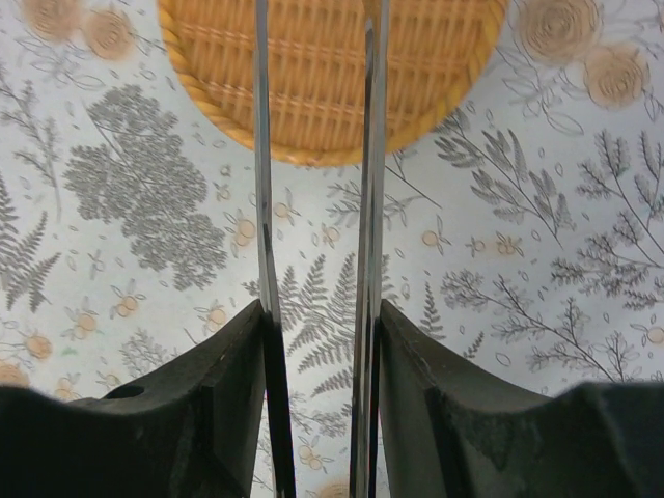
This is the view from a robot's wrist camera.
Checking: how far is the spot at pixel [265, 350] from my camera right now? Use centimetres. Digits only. 13.3
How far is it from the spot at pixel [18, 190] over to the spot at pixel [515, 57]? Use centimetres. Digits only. 31.4
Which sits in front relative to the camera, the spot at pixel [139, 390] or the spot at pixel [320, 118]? spot at pixel [139, 390]
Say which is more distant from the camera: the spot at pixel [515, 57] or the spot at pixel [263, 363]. spot at pixel [515, 57]
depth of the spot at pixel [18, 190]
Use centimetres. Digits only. 28.9
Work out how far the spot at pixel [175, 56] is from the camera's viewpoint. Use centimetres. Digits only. 23.8
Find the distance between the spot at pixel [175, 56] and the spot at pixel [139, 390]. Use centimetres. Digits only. 21.2
